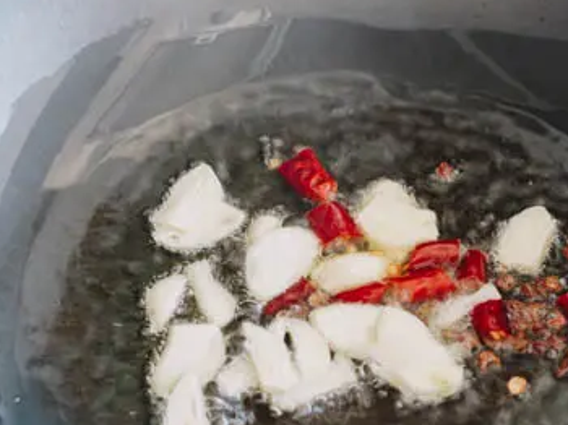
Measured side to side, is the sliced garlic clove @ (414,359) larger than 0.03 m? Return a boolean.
False
